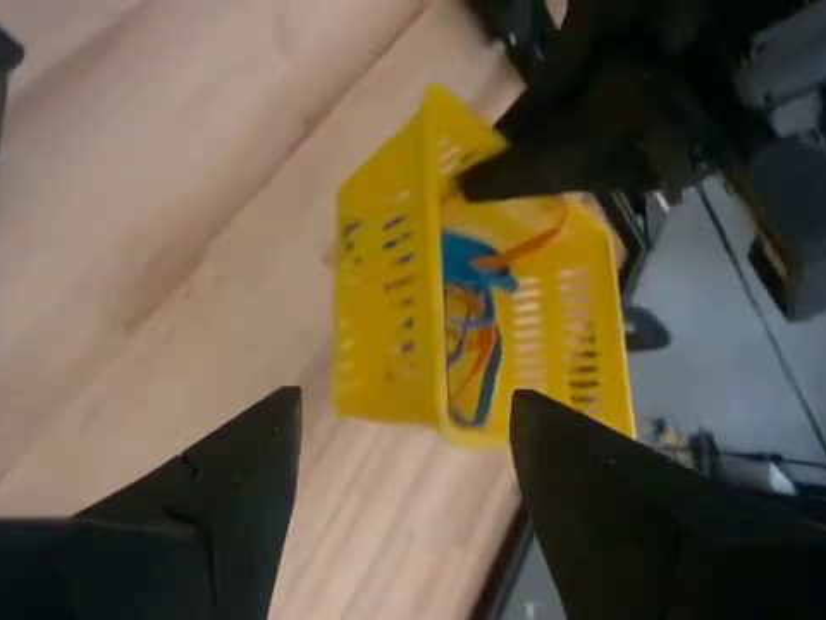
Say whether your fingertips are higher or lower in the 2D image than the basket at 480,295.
Lower.

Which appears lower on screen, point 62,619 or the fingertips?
Point 62,619.

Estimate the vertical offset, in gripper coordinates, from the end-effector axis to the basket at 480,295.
0.9 in down.

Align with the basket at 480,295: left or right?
Right.

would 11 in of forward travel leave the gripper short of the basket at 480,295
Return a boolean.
False

